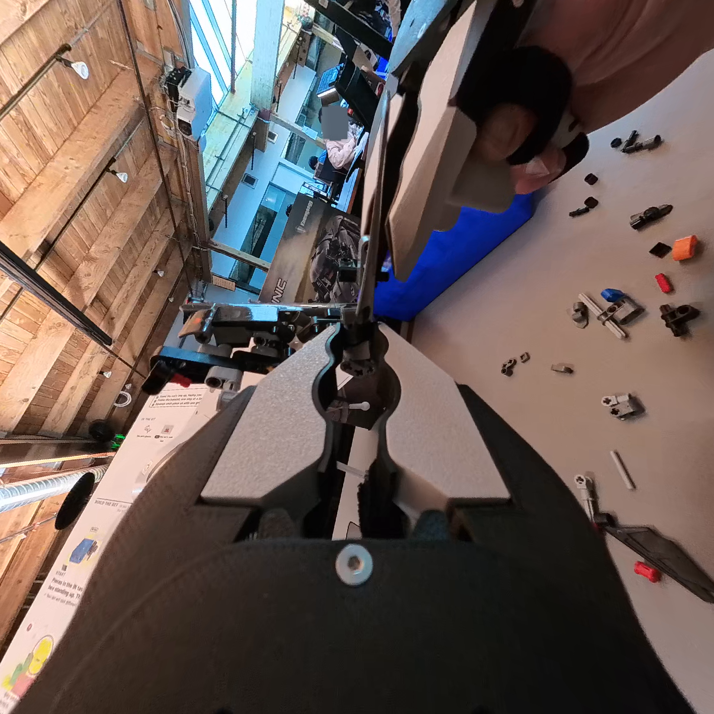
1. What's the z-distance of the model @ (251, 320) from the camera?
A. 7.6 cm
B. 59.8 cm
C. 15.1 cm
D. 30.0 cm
C
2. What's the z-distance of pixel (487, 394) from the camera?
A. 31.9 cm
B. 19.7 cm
A
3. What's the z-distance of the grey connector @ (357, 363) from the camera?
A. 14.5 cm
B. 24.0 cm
A
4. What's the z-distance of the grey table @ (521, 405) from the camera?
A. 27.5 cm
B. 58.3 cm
A
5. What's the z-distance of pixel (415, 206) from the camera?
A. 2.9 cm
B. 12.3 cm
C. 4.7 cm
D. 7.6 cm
B
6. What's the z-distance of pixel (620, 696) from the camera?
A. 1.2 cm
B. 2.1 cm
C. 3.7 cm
C
